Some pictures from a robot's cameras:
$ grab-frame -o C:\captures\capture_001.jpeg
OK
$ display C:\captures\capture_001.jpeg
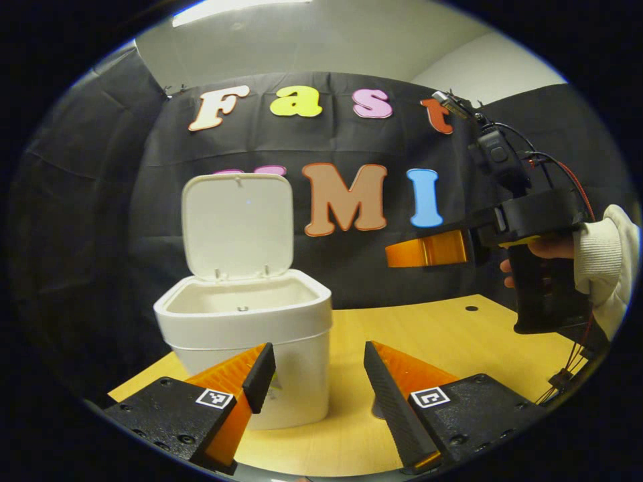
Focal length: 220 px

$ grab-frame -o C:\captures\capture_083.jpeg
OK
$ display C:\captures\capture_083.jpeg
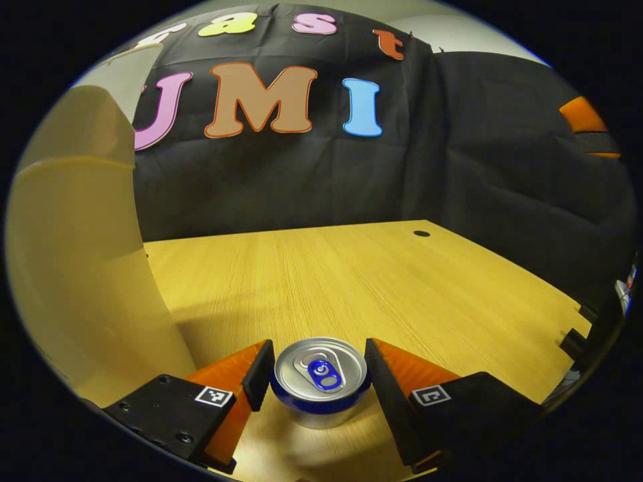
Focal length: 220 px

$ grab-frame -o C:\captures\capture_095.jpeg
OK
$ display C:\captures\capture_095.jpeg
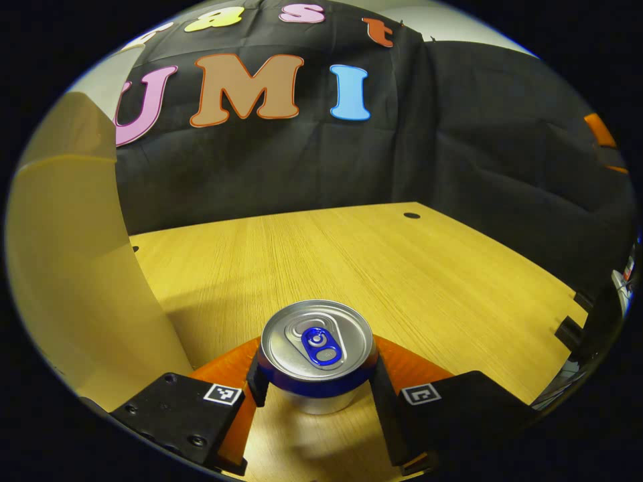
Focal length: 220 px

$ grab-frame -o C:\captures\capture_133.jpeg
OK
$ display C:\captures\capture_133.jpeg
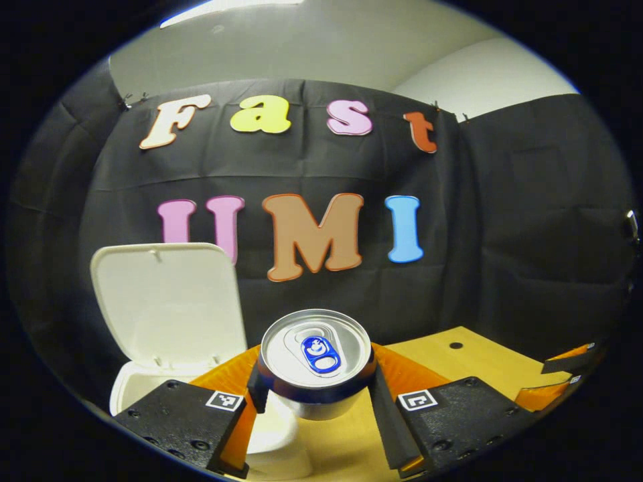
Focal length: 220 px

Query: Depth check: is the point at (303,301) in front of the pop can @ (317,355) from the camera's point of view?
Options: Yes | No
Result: No
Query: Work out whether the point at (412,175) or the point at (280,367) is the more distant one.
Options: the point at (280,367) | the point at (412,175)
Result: the point at (412,175)
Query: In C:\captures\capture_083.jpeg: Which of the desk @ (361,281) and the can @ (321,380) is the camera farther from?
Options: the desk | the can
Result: the desk
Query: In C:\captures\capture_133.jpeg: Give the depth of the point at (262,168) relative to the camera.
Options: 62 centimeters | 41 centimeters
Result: 62 centimeters
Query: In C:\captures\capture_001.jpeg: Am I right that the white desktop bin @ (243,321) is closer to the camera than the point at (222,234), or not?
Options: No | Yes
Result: Yes
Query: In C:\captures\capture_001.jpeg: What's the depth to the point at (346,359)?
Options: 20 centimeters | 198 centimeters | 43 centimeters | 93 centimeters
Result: 43 centimeters
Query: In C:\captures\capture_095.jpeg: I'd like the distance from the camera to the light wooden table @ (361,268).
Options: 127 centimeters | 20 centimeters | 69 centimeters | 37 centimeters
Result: 37 centimeters
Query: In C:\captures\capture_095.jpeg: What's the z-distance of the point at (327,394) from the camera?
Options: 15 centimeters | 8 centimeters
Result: 8 centimeters
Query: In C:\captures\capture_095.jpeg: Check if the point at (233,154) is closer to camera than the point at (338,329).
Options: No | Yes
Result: No
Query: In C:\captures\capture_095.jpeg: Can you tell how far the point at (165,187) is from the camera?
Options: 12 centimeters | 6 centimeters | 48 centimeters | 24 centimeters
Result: 48 centimeters
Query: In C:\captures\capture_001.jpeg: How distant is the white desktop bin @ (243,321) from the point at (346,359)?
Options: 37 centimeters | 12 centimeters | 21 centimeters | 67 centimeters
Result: 37 centimeters
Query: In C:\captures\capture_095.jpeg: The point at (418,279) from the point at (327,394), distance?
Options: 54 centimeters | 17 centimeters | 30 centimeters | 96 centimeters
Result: 30 centimeters
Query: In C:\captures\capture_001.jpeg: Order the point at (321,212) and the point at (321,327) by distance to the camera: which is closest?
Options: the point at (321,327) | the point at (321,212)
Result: the point at (321,327)
